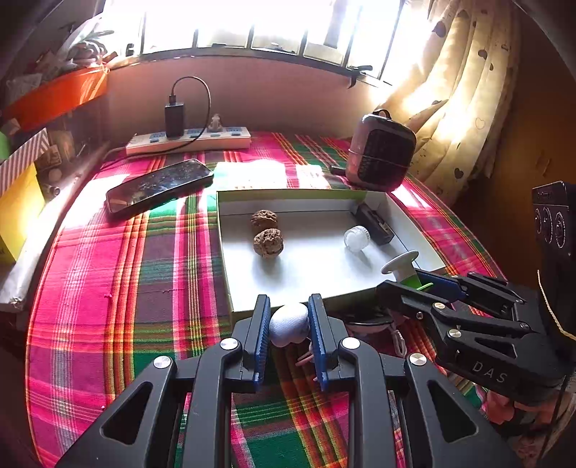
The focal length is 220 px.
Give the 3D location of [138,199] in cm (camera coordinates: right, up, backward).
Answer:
(-19.2, 5.7, -23.5)

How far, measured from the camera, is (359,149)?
328 millimetres

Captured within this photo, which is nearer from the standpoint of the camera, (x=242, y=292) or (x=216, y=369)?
(x=216, y=369)

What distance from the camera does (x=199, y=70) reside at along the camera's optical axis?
0.38 metres

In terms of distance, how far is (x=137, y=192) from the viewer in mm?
246

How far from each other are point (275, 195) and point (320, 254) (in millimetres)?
87

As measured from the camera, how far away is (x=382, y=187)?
1.213ft

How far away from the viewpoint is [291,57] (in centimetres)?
42.3

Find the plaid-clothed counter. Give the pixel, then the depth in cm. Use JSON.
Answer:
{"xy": [126, 288], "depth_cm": 16.5}

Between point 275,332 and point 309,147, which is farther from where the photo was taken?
point 309,147

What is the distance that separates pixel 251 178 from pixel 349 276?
206 millimetres

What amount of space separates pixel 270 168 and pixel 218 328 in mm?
280

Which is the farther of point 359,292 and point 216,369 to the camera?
point 359,292

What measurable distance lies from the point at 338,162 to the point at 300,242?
28.7 cm

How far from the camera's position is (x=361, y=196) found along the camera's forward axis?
0.974 feet

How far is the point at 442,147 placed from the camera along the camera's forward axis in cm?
62.5

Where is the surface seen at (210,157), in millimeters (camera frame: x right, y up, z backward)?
(-139, 157, -361)

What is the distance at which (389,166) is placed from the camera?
0.34 meters
